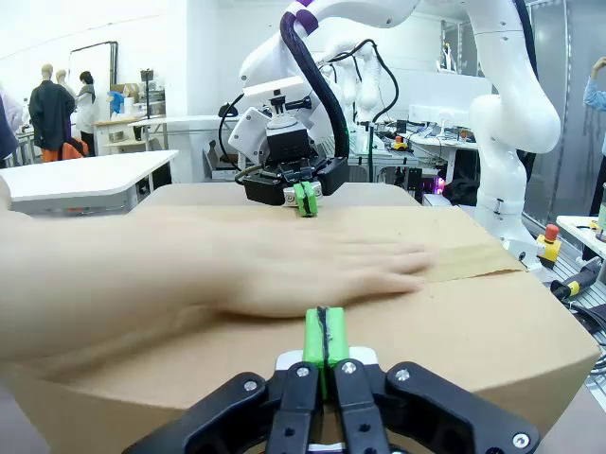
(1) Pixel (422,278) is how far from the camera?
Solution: I'd estimate 0.226 m.
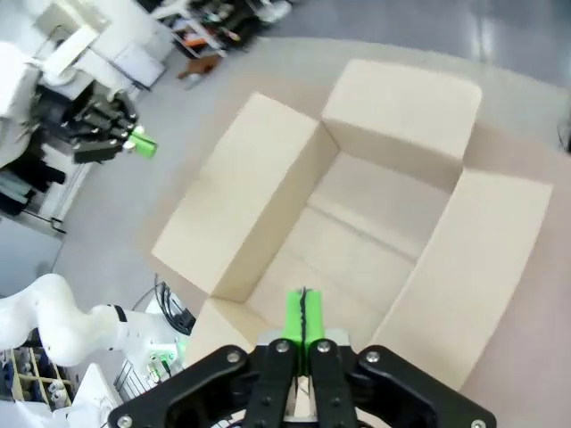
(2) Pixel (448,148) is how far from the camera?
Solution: I'd estimate 0.374 m.
